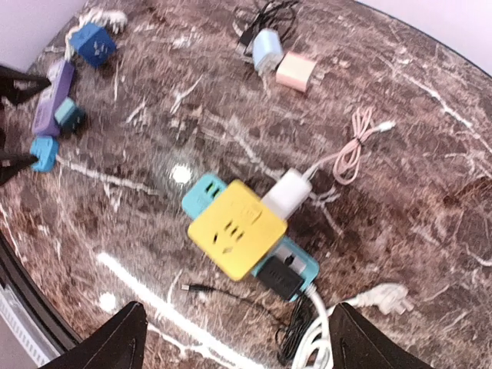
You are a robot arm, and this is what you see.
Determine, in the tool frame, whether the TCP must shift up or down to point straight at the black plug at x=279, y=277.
Down.
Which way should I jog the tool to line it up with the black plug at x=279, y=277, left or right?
Right.
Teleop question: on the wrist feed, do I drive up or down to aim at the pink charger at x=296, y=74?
Up.
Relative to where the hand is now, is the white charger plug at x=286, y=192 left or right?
Right.
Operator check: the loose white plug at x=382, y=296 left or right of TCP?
Right.
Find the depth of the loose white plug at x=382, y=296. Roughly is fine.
Around 23 centimetres.
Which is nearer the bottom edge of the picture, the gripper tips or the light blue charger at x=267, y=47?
The gripper tips.
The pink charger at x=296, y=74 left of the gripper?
No.
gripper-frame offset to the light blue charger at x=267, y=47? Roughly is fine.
4 centimetres to the right, 12 centimetres up, 29 centimetres forward.
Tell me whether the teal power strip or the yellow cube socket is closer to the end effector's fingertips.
The yellow cube socket.
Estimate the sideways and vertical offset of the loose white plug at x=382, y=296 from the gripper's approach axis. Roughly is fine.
15 centimetres to the right, 12 centimetres down.
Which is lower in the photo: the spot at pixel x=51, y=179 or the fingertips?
The fingertips.
